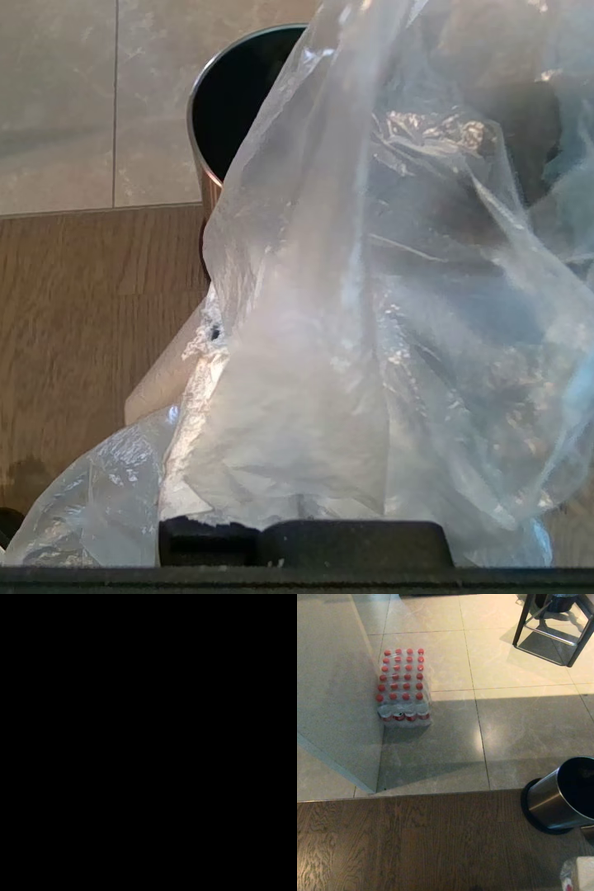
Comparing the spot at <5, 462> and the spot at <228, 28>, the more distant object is the spot at <228, 28>.
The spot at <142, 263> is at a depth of 72.9 cm.
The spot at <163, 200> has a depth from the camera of 76.0 cm.
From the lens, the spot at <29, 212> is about 73.6 cm away.
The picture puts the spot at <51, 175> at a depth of 75.6 cm.
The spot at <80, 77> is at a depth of 81.3 cm.
